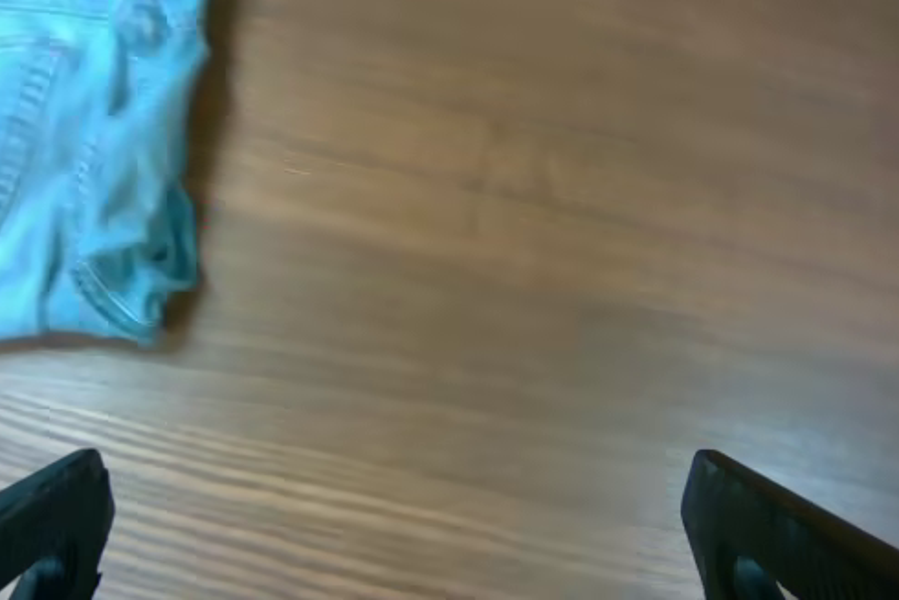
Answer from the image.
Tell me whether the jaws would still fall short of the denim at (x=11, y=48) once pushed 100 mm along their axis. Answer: Yep
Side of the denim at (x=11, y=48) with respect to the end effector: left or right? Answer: Left
